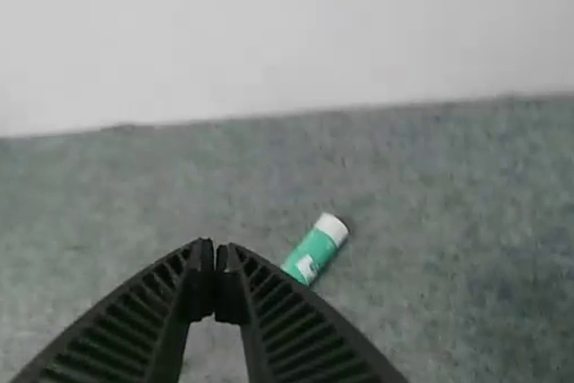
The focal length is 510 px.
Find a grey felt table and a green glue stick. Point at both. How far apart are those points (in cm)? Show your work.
Grey felt table: pixel (469, 212), depth ~ 30.8 cm
Green glue stick: pixel (314, 248), depth ~ 31.6 cm
Gap across the image ~ 9.6 cm
Depth gap = 31.6 - 30.8 = 0.8 cm
Total distance = sqrt(gap across the image**2 + depth gap**2) = sqrt(9.6**2 + 0.8**2) = 9.6 cm
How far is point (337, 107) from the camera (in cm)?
39.8
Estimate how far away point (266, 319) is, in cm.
9.9
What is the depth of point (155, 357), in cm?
8.8
